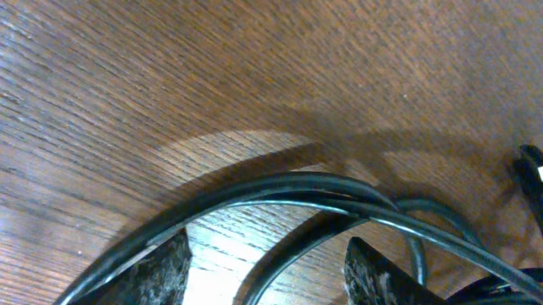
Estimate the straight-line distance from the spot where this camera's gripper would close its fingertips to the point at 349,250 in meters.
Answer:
0.027

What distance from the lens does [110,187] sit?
0.084m

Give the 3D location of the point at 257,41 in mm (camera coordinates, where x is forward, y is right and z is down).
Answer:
(78, -4, -31)

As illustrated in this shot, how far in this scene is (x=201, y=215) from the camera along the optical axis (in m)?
0.093

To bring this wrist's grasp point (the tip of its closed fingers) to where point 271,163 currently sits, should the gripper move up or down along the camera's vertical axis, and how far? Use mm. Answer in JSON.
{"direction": "up", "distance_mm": 30}

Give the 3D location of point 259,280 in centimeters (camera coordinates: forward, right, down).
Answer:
(11.0, -0.5, 5.1)

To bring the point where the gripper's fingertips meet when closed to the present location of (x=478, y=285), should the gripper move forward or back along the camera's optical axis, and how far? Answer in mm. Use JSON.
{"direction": "forward", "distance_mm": 38}

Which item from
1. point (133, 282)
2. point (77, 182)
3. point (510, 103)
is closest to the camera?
point (133, 282)

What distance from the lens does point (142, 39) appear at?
72 millimetres

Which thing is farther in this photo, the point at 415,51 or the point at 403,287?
the point at 415,51

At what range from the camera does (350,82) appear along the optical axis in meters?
0.088

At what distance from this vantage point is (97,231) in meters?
0.089

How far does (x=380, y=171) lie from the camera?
0.338ft

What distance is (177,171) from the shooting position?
87 millimetres

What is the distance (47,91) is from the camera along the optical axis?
0.234 feet

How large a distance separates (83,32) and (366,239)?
0.119 metres

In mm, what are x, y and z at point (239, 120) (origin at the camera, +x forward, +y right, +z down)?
(85, -10, -10)

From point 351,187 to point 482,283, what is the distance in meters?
0.098

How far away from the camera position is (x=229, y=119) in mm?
84

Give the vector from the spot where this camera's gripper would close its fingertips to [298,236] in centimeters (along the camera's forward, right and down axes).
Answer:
(1.1, 1.1, -0.1)

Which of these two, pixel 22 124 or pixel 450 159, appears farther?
pixel 450 159

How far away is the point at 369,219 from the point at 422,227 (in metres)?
0.020

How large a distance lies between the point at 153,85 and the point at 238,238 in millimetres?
60

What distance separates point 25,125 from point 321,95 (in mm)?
84

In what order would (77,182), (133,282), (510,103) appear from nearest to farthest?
(133,282), (77,182), (510,103)

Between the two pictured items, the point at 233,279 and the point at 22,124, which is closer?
the point at 22,124
